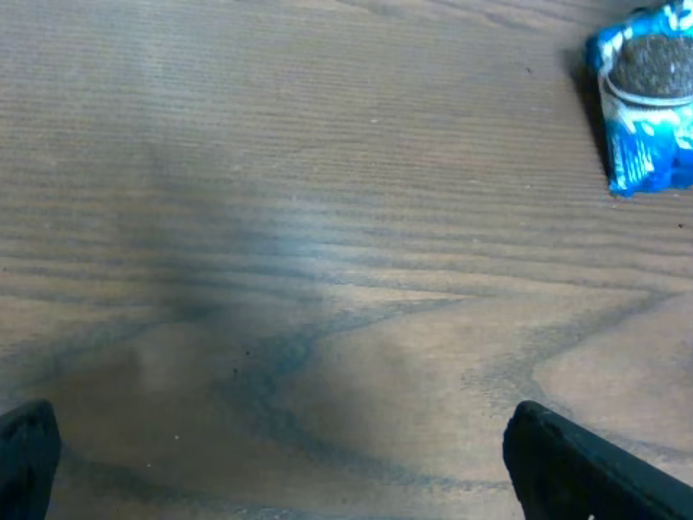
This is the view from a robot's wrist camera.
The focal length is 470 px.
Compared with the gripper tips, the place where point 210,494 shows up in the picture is lower.
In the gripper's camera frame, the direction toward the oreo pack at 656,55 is up.
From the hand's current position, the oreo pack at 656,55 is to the right.
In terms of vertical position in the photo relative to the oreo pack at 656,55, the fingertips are further down.
